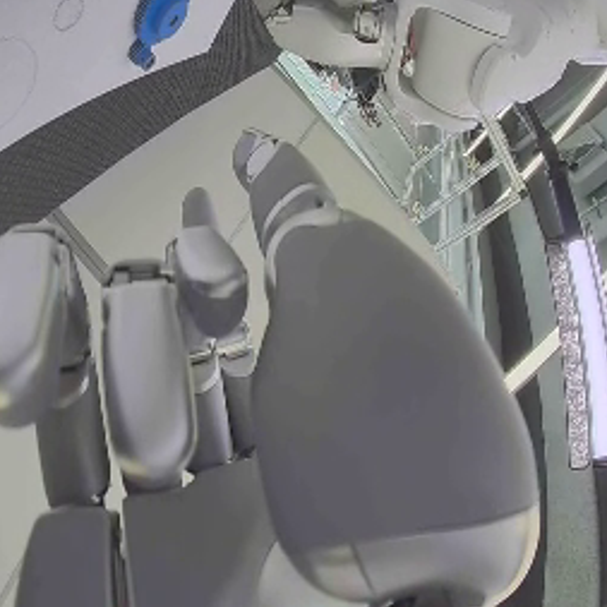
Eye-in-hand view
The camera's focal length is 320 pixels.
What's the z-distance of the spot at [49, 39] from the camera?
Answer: 14.4 cm.
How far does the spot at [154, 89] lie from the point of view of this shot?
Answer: 34.2 cm.
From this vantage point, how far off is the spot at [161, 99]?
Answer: 38.1 cm.
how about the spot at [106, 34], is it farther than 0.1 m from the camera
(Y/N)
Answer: Y.
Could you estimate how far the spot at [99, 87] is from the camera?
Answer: 23.8 cm.
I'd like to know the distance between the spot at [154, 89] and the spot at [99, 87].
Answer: 11.7 cm.
